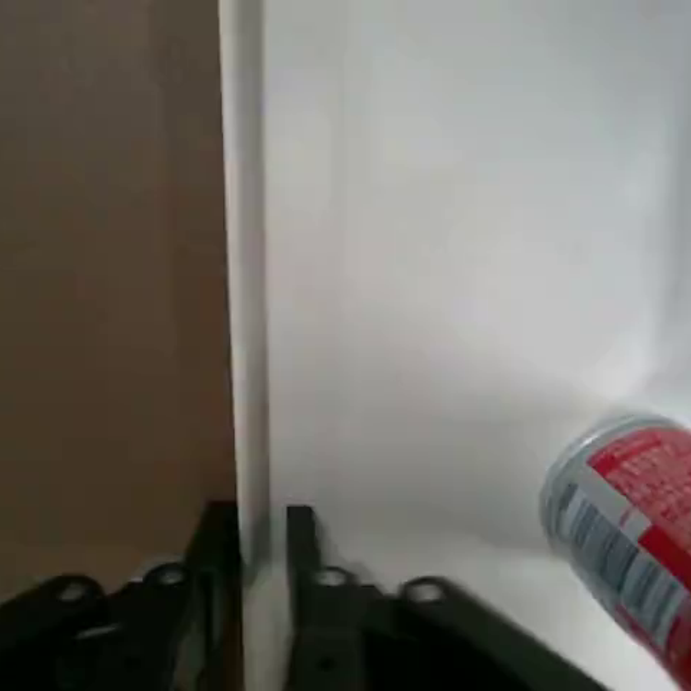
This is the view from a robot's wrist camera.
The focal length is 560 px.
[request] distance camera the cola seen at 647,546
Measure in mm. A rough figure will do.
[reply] 115 millimetres.
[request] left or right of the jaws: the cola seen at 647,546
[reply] Right.
